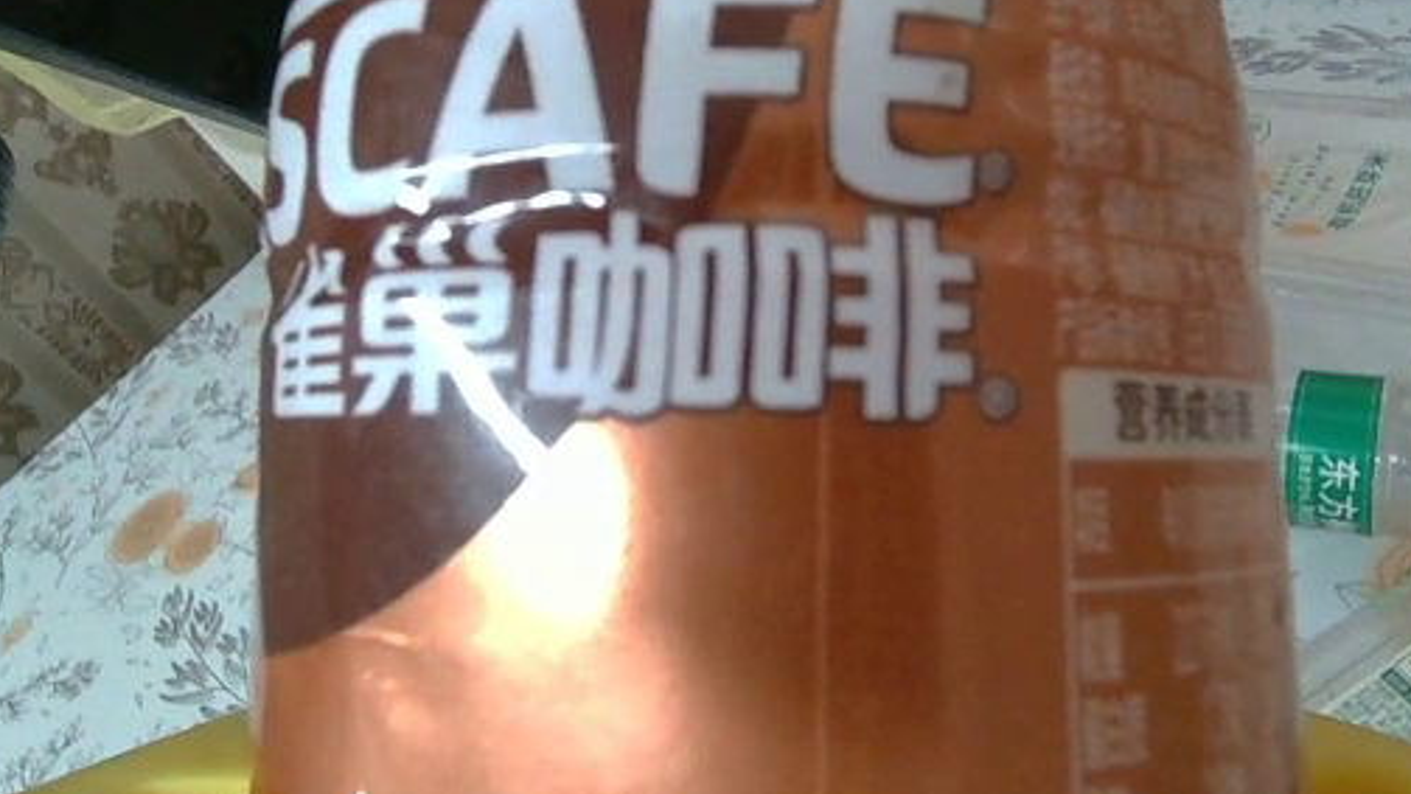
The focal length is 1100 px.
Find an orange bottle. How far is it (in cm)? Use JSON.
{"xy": [778, 542], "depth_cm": 4.8}
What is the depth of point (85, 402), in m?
0.66
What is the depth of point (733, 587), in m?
0.05
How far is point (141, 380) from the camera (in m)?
0.60
